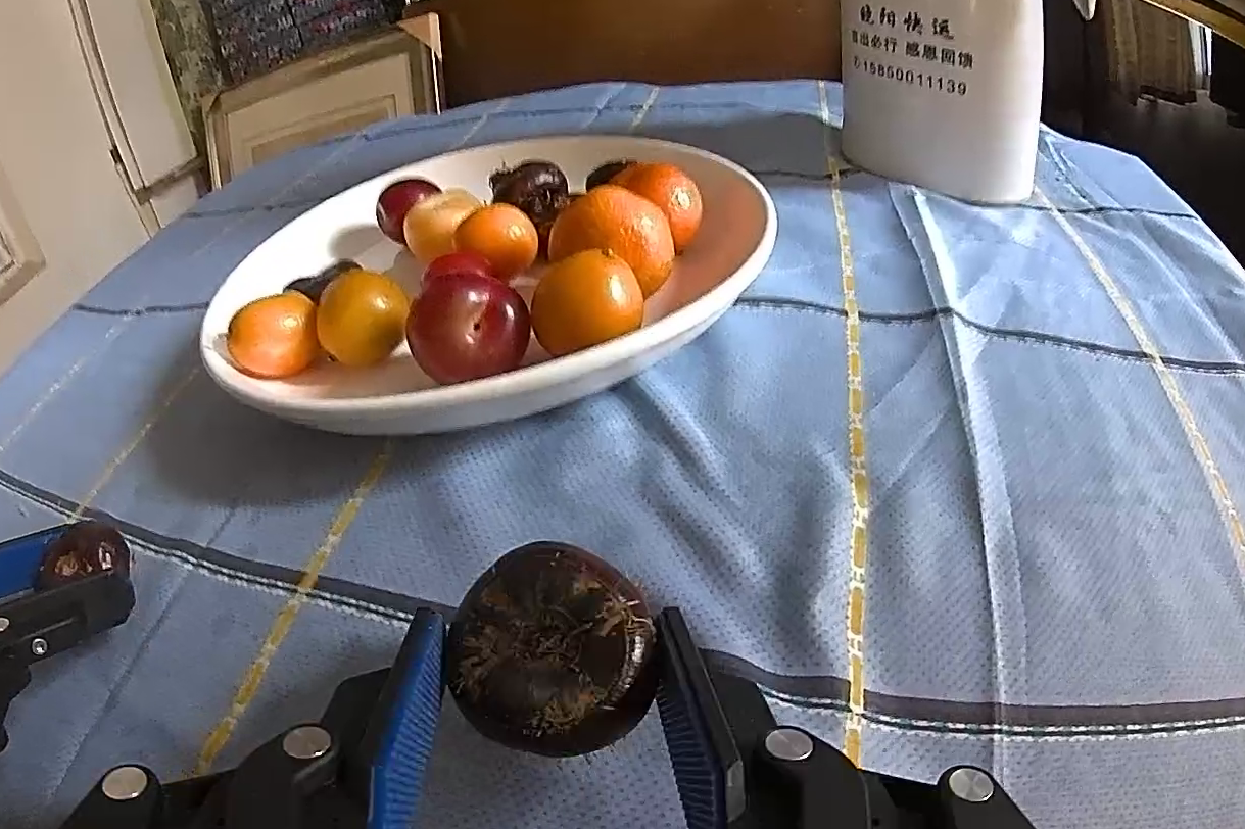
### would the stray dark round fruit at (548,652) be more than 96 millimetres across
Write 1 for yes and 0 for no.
0

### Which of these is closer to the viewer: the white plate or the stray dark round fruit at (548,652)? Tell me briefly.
Closer: the stray dark round fruit

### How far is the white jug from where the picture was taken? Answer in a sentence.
That's 215 millimetres.

